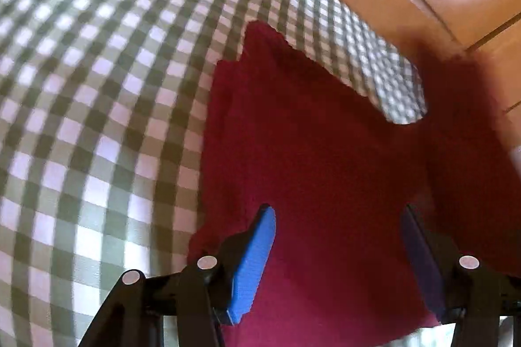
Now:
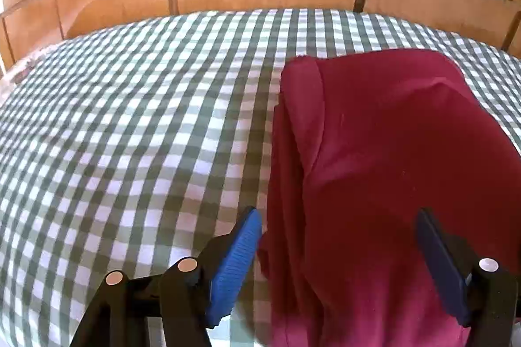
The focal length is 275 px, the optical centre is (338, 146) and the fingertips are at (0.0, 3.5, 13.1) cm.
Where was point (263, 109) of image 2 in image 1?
[201, 57]
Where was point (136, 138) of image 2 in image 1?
[49, 44]
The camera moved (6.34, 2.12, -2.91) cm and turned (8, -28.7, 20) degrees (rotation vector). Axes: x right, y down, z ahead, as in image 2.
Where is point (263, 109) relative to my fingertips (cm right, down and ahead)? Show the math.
In image 1: (201, 57)
Lens distortion: too large to triangulate
Depth by eye ≈ 28.0 cm
Right of the camera ≈ -7.9 cm
Down from the camera ≈ -3.9 cm
Offset = (right, down, depth) - fingertips = (-7.9, -3.9, 28.0) - (0.0, 3.5, 13.1) = (-7.9, -7.4, 14.9) cm
Between the fingers? no
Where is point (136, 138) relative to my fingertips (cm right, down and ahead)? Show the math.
In image 1: (49, 44)
Lens distortion: too large to triangulate
Depth by eye ≈ 22.1 cm
Right of the camera ≈ -20.3 cm
Down from the camera ≈ -0.9 cm
Offset = (right, down, depth) - fingertips = (-20.3, -0.9, 22.1) - (0.0, 3.5, 13.1) = (-20.3, -4.4, 9.0) cm
Between the fingers? no
